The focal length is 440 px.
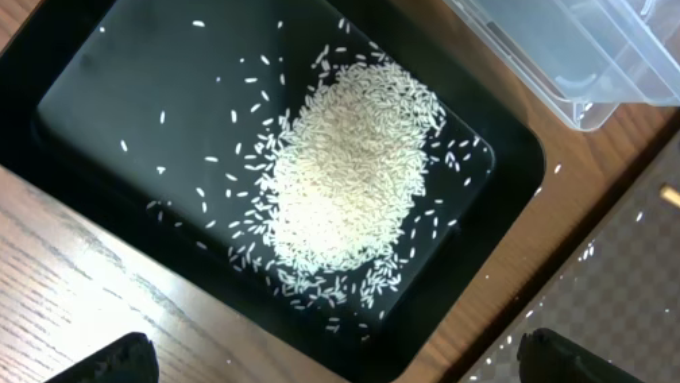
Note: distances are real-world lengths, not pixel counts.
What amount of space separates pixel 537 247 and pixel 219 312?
0.762ft

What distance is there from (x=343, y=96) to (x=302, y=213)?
7.8 cm

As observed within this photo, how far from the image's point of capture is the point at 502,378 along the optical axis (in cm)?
33.0

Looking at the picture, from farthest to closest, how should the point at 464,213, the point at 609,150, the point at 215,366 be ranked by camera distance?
the point at 609,150 > the point at 464,213 > the point at 215,366

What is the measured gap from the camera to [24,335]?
0.26 m

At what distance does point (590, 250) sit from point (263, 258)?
0.24m

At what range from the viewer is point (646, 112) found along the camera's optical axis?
1.089 feet

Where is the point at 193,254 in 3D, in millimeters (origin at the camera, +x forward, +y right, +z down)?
(265, -89, 38)

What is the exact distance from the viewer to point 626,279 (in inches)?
13.48

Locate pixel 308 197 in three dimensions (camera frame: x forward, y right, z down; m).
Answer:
(0.280, -0.020, 0.004)

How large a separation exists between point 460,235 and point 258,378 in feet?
0.55

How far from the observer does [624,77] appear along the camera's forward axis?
0.807ft

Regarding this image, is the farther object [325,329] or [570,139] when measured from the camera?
[570,139]

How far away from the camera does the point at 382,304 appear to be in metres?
0.30

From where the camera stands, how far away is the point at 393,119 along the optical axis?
0.938ft

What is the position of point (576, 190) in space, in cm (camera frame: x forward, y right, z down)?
(32.7, 17.6, 0.0)

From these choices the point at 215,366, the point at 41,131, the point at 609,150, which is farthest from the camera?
the point at 609,150

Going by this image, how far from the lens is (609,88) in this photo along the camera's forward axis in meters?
0.27

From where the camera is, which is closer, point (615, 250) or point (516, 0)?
point (516, 0)

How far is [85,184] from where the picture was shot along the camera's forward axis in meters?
0.25

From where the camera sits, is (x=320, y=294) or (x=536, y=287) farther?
(x=536, y=287)

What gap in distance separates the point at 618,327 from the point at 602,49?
231 mm

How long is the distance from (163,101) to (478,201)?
21.3cm
